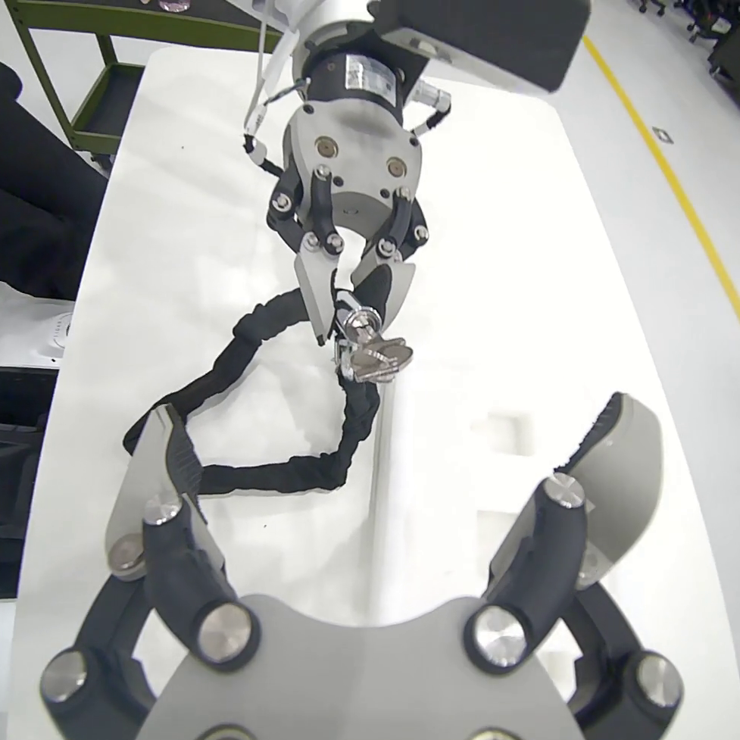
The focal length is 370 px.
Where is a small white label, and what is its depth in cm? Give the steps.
Pixel: (364, 73)
Opposite edges: (346, 69), (396, 87)
Size in pixels = sqrt((396 - 346)^2 + (87 - 69)^2) = 53 px
Physical size ≈ 2.9 cm
Distance from the camera = focal length * physical size / size in pixels = 370 * 2.9 / 53 = 20.2 cm
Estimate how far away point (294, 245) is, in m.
0.20
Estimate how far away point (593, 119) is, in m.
1.92
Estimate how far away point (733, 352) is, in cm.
138.8
